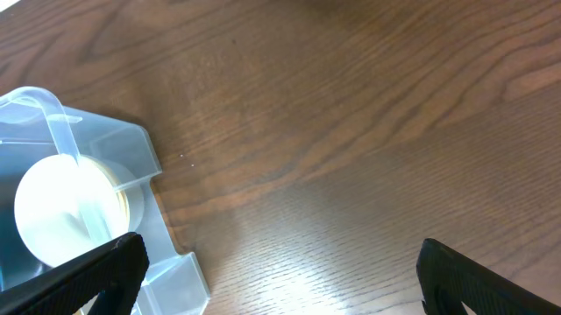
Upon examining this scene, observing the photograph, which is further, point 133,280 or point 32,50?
point 32,50

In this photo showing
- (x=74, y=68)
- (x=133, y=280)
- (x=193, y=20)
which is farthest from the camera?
(x=74, y=68)

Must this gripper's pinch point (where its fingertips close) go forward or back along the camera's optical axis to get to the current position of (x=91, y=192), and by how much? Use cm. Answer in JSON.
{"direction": "forward", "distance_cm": 12.2}

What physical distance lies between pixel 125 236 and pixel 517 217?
350mm

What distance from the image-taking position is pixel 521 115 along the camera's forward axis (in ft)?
0.913

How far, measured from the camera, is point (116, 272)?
0.079 meters

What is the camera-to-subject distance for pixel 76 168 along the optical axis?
0.695 ft

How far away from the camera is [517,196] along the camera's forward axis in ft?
0.926

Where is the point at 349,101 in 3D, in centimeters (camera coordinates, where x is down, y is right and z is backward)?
(-5.9, 7.6, -30.4)

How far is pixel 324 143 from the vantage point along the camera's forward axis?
310 millimetres

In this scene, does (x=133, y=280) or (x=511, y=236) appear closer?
(x=133, y=280)

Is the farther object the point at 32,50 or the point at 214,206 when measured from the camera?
the point at 32,50

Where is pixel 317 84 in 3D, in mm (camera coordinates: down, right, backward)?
(-78, 43, -308)

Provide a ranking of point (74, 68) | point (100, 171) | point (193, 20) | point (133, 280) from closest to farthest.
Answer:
point (133, 280) < point (100, 171) < point (193, 20) < point (74, 68)

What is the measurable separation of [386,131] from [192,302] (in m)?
0.300

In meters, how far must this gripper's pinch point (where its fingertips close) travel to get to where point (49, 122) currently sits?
0.211

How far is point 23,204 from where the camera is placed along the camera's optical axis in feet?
0.943

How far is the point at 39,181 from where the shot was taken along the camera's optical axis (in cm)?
28.5

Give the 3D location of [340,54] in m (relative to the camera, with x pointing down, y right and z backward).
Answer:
(-0.109, 0.067, -0.303)

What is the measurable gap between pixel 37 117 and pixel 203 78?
0.543ft

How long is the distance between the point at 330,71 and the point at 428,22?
108 millimetres

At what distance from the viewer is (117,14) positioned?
34.2cm

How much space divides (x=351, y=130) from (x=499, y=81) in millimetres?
152

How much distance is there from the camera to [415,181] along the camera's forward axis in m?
0.297

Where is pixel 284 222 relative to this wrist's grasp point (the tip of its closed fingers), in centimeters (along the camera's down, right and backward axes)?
(4.0, 0.8, -22.6)

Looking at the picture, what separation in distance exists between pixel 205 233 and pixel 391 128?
24.1 centimetres

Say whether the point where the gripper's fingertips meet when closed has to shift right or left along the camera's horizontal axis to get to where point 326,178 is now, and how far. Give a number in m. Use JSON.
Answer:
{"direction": "right", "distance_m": 0.053}
